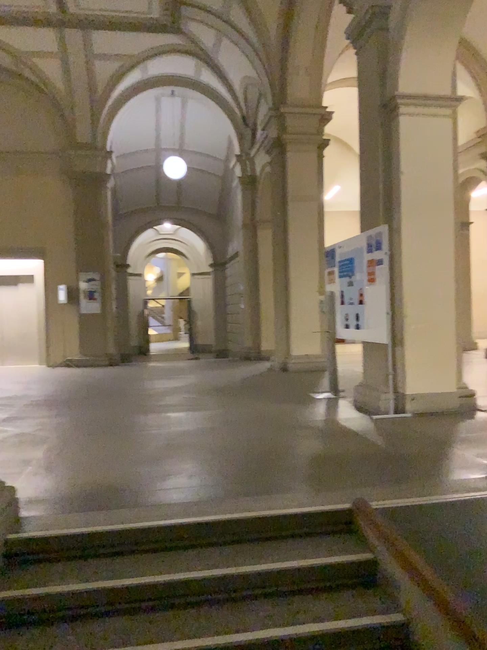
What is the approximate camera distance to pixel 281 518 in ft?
9.55

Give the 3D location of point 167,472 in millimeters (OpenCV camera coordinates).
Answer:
(-508, 1045, 3650)

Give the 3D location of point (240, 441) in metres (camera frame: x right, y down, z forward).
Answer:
(-0.01, 1.02, 4.45)

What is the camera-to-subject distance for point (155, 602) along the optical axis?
2.46m

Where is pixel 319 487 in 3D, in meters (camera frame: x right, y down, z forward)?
(0.47, 1.03, 3.29)

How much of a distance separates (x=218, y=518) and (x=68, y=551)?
0.76 meters

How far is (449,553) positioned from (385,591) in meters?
0.35

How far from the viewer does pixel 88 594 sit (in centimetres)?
244

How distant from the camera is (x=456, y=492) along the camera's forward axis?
312 cm

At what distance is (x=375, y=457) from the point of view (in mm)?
3910

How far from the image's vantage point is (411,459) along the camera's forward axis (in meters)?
3.81

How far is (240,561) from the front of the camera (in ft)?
8.67

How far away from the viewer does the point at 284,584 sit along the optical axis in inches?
102

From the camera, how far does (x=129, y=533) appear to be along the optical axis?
9.10ft
